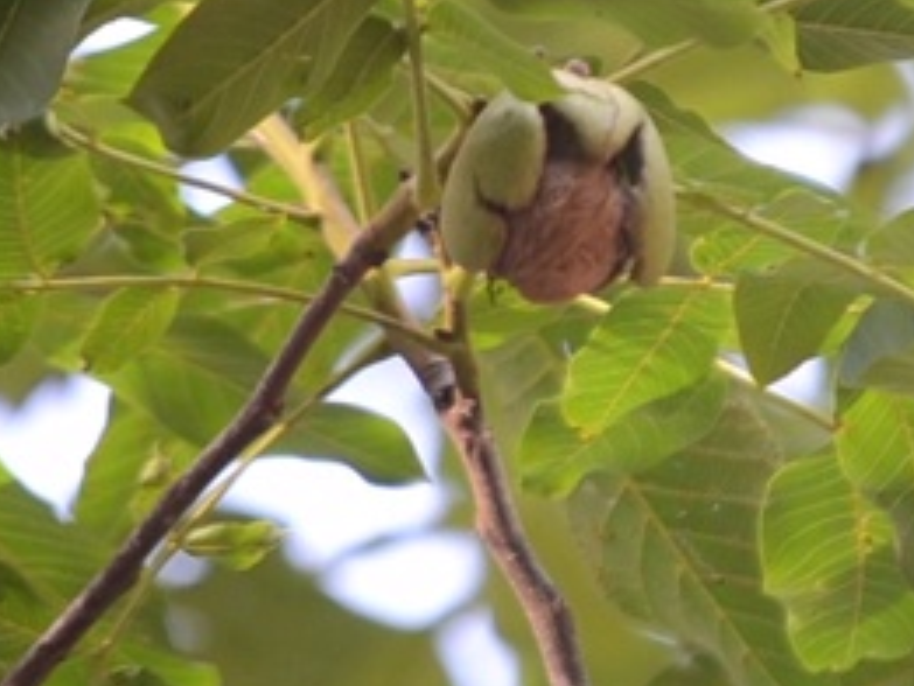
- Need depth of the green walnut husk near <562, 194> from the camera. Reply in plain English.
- It's 964 mm away.
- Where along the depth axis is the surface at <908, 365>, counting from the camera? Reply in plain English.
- About 963 mm.
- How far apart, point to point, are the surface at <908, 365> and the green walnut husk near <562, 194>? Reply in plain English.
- Best guess: 86 mm.
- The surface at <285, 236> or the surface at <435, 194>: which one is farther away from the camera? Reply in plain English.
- The surface at <285, 236>.
